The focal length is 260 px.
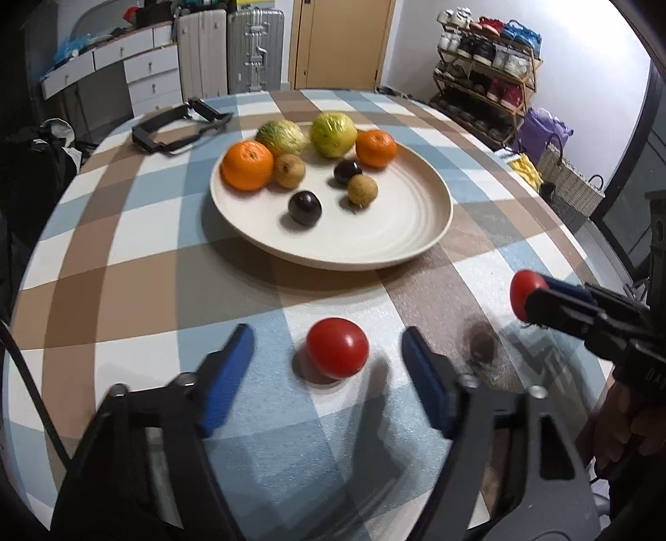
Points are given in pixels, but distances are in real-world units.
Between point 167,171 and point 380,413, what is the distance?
11.24 inches

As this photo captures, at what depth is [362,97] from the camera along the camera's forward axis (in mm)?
451

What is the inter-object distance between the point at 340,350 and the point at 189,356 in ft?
0.27

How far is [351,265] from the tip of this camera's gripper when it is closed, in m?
0.04

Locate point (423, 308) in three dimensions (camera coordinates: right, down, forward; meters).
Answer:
(0.063, 0.031, 0.155)

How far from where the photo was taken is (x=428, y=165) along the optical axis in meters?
0.22

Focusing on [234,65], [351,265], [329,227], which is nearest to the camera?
[351,265]

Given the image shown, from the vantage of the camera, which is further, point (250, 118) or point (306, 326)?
point (250, 118)

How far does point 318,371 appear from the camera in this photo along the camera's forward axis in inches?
4.88

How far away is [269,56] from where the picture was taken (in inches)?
46.84

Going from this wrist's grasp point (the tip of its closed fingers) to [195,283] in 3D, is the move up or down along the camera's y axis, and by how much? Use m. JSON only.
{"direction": "up", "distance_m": 0.020}

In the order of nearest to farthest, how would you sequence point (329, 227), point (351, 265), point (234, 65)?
point (351, 265)
point (329, 227)
point (234, 65)

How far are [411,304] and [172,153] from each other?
0.980 feet

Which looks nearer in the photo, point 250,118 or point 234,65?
point 250,118

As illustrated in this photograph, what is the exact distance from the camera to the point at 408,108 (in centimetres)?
44.7

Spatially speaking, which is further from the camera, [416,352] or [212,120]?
[212,120]

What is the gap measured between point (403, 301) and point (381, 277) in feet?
0.07

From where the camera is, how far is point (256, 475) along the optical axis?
8.5 centimetres

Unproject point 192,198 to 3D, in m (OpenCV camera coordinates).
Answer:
(-0.117, -0.054, 0.198)

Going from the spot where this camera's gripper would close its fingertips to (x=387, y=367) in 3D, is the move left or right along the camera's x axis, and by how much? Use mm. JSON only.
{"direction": "right", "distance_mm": 34}

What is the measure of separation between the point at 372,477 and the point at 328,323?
0.275 feet

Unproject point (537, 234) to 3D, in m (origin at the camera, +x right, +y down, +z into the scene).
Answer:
(0.257, -0.032, 0.233)

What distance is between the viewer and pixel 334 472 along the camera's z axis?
9.1 cm

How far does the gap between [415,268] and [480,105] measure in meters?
1.76

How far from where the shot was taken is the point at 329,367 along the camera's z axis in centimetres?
10.5

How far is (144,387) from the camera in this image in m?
0.10

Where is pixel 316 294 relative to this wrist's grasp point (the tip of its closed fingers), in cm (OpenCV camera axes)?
(-0.5, -1.4, 2.3)
